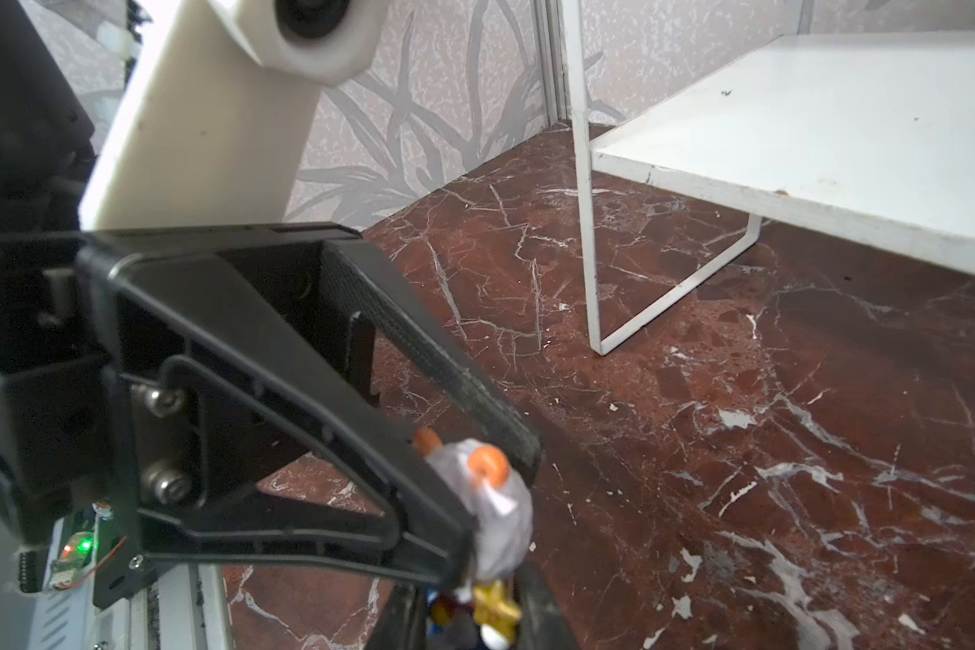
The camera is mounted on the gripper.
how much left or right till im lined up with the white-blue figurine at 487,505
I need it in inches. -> right by 0.2
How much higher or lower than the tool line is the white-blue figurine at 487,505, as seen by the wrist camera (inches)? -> up by 0.9
